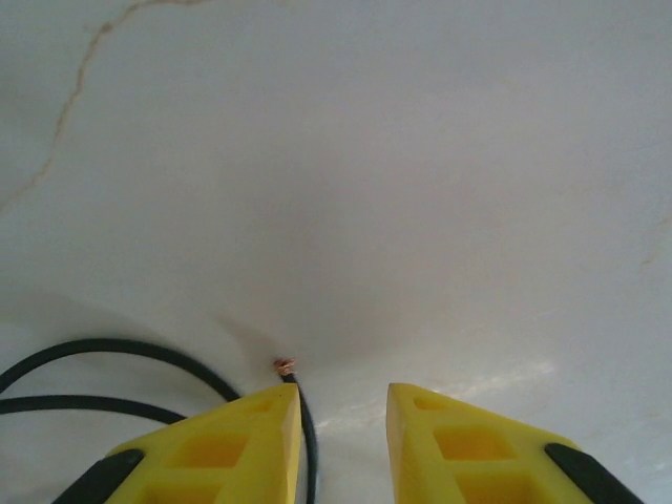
Point to a white table, then give the depth in inches.
Answer: (x=420, y=158), 4.1 in
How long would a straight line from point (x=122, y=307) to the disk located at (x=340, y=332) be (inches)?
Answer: I don't see any disk in this image.
How far away from the viewer does point (x=194, y=229) sit (inches)?
Answer: approximately 3.9 in
